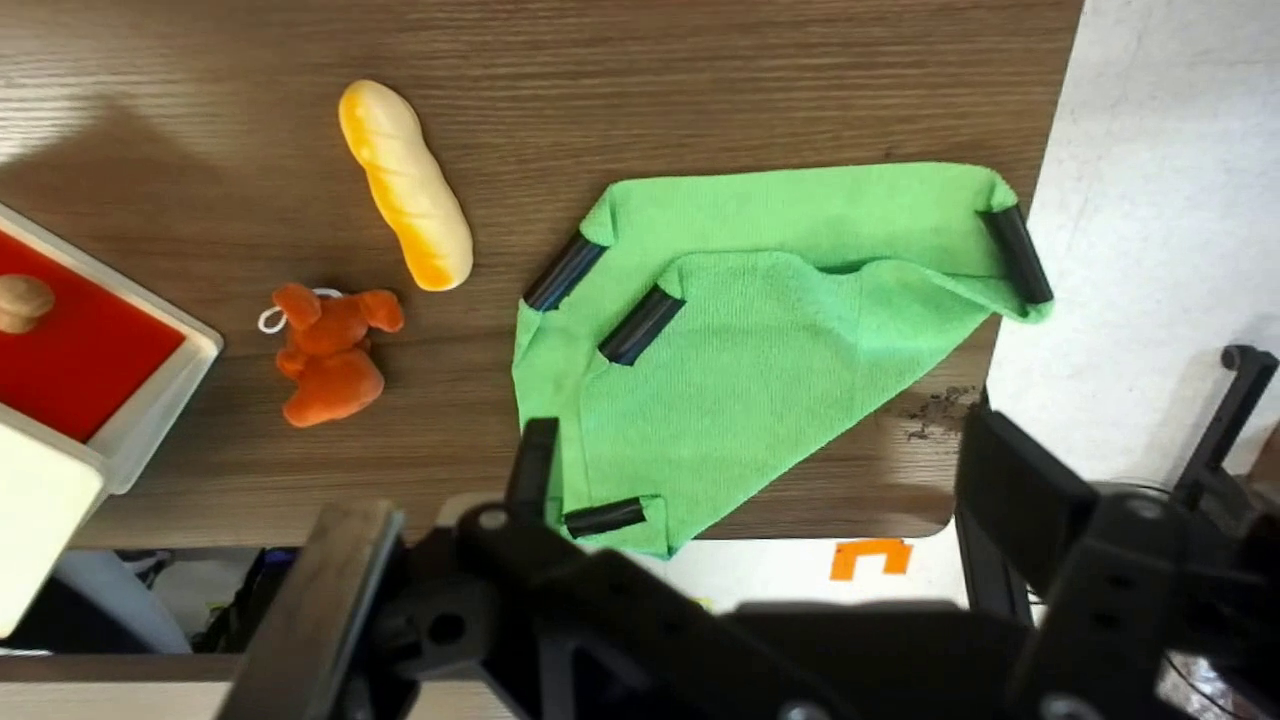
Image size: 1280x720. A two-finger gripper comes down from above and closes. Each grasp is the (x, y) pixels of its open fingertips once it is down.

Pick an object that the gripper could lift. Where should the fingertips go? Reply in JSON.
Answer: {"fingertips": [[366, 196], [467, 170]]}

